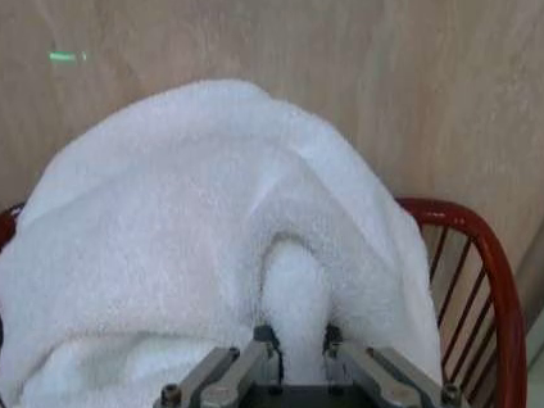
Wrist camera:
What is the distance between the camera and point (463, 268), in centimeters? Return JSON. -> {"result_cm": 35.0}
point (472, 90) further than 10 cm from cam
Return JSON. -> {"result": true}
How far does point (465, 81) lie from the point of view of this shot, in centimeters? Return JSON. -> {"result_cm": 25.8}
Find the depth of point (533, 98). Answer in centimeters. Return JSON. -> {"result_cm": 26.5}
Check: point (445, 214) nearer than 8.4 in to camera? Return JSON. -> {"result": false}
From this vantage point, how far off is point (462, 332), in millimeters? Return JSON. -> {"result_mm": 393}
